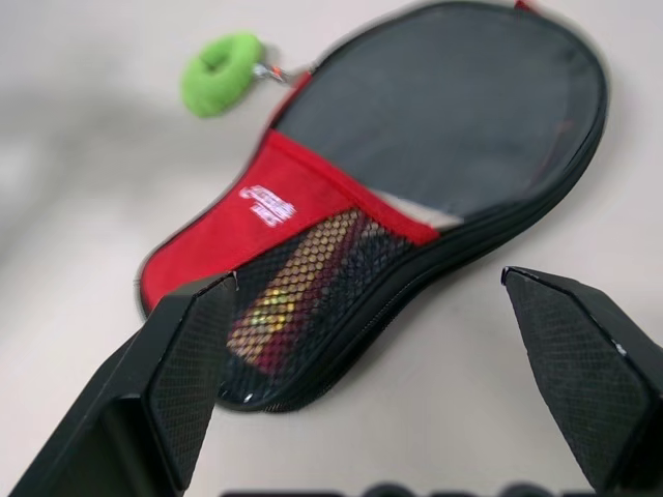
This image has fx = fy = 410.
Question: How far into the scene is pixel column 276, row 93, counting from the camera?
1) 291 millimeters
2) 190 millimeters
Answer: 1) 291 millimeters

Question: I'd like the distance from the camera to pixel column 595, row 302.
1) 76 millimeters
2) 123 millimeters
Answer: 1) 76 millimeters

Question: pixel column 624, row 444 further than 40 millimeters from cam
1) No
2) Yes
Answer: 2) Yes

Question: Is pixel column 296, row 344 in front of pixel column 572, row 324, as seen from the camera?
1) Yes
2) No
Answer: 2) No

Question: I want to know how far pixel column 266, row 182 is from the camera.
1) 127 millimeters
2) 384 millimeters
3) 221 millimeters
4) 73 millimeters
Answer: 3) 221 millimeters

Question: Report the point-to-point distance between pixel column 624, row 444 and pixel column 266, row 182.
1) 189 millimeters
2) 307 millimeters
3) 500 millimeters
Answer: 1) 189 millimeters

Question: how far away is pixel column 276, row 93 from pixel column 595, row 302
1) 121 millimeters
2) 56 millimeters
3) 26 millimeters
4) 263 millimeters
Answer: 4) 263 millimeters

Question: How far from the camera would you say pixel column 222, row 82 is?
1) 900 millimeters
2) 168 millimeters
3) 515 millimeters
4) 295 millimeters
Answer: 4) 295 millimeters

